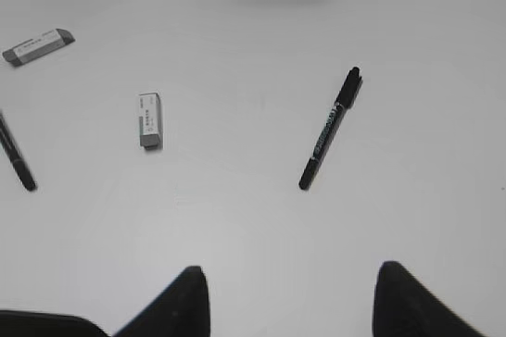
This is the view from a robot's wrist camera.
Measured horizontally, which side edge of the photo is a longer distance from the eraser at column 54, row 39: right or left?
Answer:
right
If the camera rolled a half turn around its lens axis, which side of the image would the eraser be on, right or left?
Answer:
right
